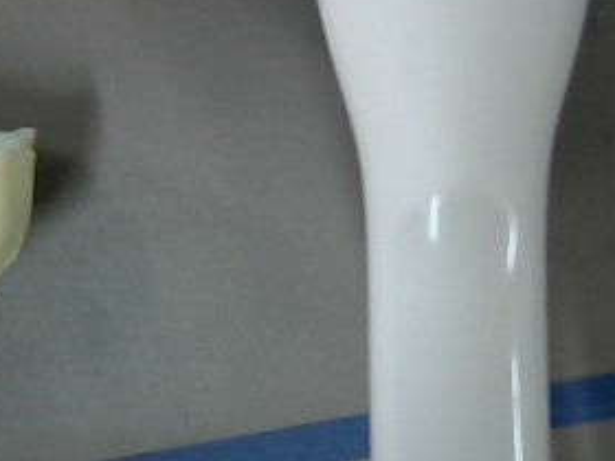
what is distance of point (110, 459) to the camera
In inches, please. Estimated at 8.3in.
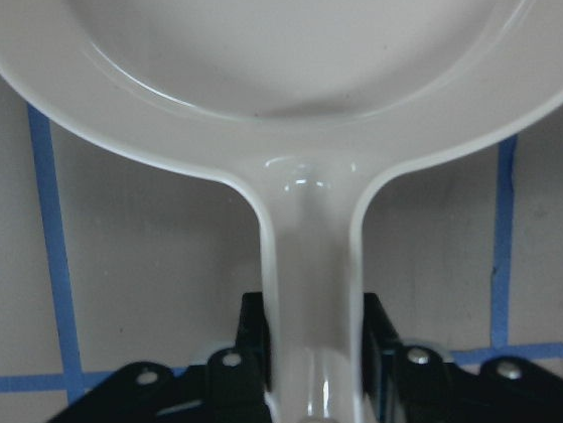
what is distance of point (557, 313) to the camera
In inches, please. Estimated at 10.6in.
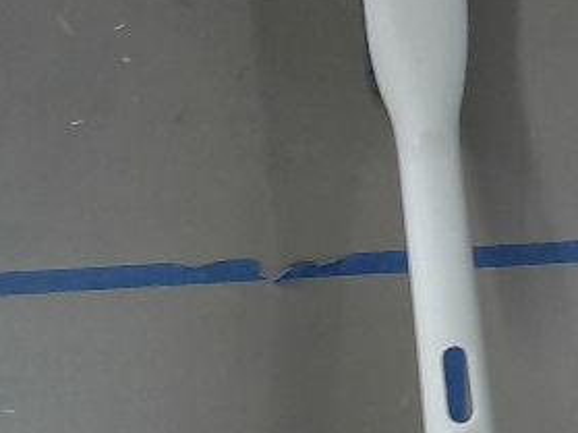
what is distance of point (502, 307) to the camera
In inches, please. Estimated at 16.6in.
